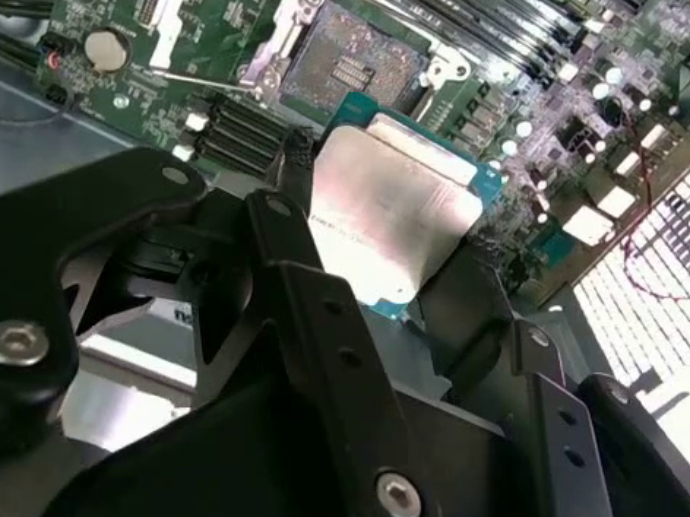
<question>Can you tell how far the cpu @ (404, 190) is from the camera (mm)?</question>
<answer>~142 mm</answer>
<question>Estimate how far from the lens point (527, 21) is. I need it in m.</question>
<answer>~0.277 m</answer>
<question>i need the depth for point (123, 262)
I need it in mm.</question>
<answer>~98 mm</answer>
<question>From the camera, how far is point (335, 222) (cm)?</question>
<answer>~14.7 cm</answer>
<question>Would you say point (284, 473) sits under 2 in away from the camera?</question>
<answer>no</answer>
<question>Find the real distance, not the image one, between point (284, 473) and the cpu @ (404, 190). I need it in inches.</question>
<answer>~3.5 in</answer>
